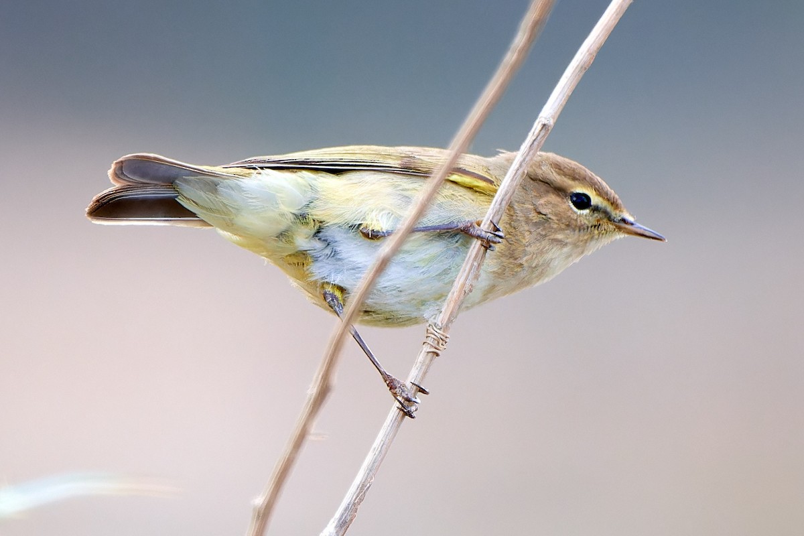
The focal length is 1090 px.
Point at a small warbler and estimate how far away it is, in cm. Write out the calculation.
Position in the image: (368, 210)
Endpoints: (95, 202), (662, 238)
Span in the image = √((662 - 95)² + (238 - 202)²) = 568 px
True span ≈ 10.8 cm
Depth = focal length · true span / span in the image = 1090 · 10.8 / 568 = 20.7 cm
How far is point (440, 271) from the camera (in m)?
0.207
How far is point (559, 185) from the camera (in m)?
0.218
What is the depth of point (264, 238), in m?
0.203
